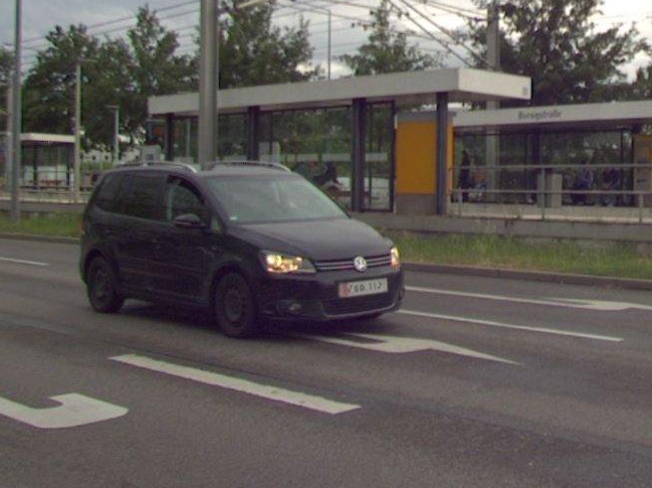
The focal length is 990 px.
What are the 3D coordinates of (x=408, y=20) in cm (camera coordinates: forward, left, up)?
(3099, -263, 689)

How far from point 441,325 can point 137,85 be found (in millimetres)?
67725

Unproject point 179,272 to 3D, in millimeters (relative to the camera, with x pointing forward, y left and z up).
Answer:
(10159, 1399, -266)

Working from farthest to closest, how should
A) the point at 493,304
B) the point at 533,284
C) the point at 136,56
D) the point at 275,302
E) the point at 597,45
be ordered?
the point at 136,56 → the point at 597,45 → the point at 533,284 → the point at 493,304 → the point at 275,302

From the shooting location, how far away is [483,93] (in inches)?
719

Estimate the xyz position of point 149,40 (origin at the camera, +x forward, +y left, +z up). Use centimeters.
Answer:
(7156, 1209, 1398)

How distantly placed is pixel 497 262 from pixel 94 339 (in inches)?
273

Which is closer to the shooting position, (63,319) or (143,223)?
(143,223)

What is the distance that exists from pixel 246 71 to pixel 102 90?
12.1m

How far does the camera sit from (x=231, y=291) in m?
9.77

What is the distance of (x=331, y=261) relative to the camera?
33.3ft

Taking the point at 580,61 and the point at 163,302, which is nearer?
the point at 163,302

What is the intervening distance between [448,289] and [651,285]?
261 cm

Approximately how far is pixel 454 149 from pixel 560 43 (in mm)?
27577

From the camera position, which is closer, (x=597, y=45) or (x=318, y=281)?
(x=318, y=281)

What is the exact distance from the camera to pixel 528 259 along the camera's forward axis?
47.8ft

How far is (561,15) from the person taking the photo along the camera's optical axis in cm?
4354

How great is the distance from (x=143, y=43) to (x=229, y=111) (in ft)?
162

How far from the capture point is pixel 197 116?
2300 cm

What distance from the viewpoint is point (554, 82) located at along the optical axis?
42.7 m

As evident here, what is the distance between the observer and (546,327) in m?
9.57

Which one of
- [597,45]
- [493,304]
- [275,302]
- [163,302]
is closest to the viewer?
[275,302]

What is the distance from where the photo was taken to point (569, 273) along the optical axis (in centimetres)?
1333
